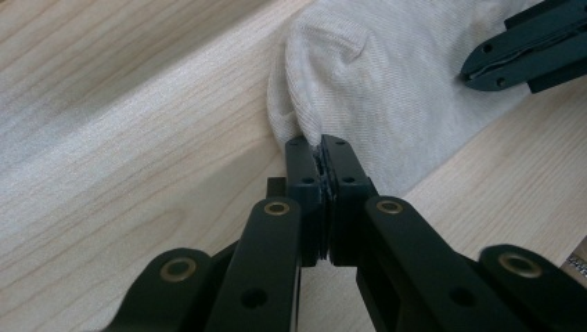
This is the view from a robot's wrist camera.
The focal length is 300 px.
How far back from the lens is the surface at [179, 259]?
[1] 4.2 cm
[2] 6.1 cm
[2] 6.1 cm

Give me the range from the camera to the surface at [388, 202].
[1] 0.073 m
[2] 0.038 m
[1] 0.073 m

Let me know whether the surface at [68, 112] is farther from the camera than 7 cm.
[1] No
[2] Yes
[2] Yes

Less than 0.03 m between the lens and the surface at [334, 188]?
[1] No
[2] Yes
[1] No

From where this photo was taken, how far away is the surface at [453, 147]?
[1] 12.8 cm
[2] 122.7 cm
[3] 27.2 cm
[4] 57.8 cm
[1] 12.8 cm

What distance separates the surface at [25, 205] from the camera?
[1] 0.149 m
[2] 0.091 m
[2] 0.091 m

